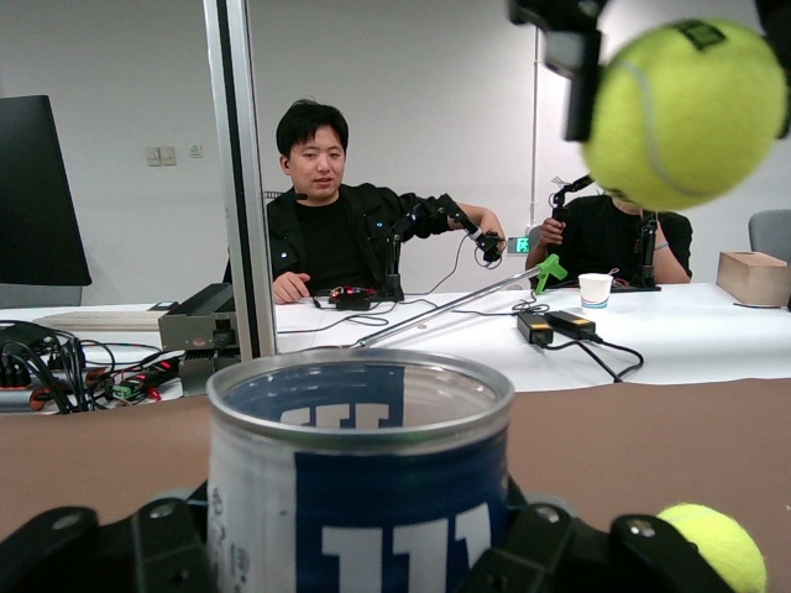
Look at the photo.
How far does the tennis ball near (723, 542) sit from the gripper fingertips?
a: 38.8cm
b: 18.4cm
c: 26.7cm
c
Give me the fingertip distance to the can.
a: 8.2cm
b: 2.4cm
c: 4.4cm
a
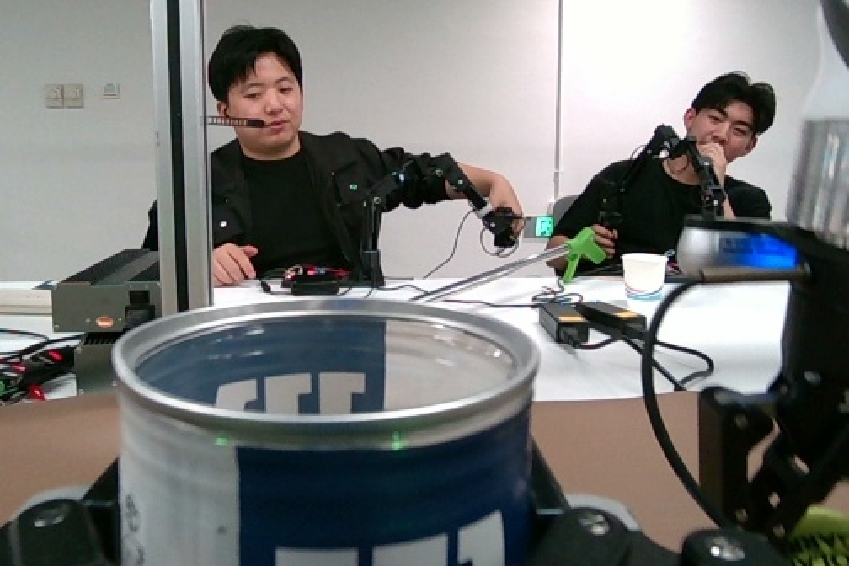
How far does the can sit from the gripper fingertips?
a: 7.8cm
b: 16.6cm
a
Give me the fingertip distance to the fuzzy yellow-green tennis ball.
a: 45.0cm
b: 22.5cm
c: 11.2cm
b
